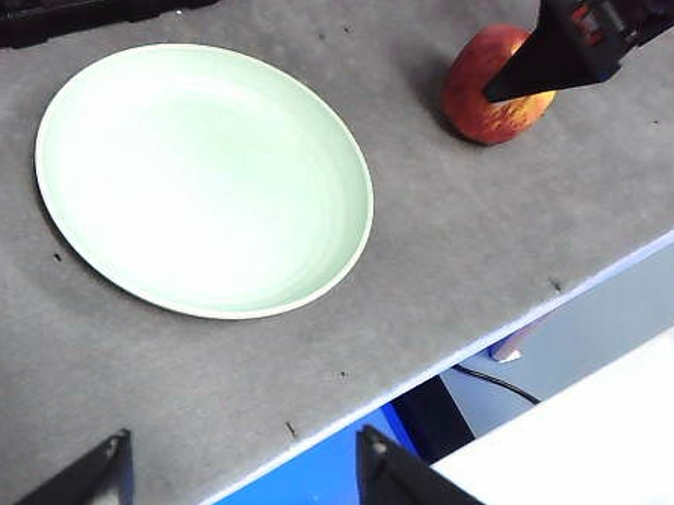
- To find the green plate seen at [201, 179] in a copy of this photo flipped top-to-bottom, should you look on the right or left?
- Left.
- Where would you grab the apple, its left or right side, to pull it out toward the nearest side edge of the image?
- Right.
